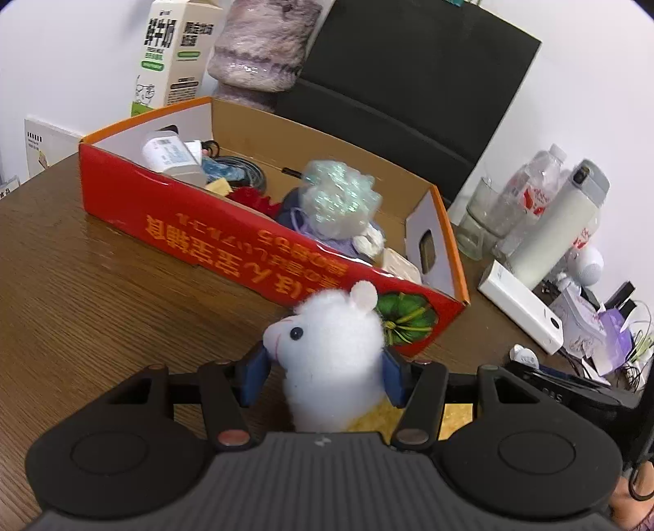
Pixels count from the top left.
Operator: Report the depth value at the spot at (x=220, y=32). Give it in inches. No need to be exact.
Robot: 12 inches
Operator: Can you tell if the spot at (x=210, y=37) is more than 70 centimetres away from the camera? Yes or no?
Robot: no
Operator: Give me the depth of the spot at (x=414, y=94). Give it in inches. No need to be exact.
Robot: 12 inches
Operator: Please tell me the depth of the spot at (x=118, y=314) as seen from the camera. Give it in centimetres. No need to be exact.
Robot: 17 centimetres
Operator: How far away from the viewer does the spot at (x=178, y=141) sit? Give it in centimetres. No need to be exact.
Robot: 22 centimetres
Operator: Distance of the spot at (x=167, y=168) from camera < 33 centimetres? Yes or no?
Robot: yes
